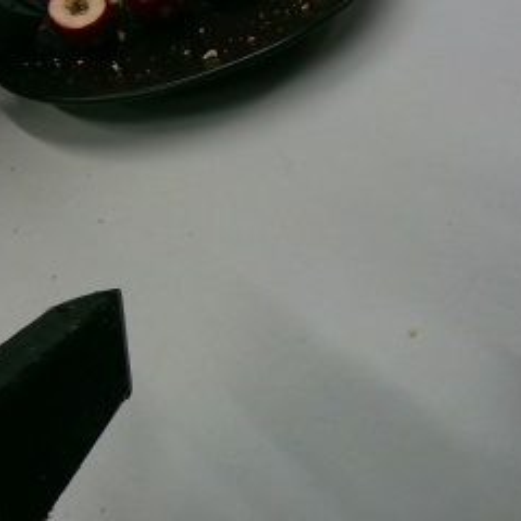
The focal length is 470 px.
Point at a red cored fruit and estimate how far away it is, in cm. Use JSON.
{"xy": [83, 22], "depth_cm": 20.9}
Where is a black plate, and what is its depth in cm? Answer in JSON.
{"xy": [163, 59], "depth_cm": 20.3}
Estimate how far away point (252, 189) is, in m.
0.164
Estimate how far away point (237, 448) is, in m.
0.115
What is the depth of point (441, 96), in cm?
17.3
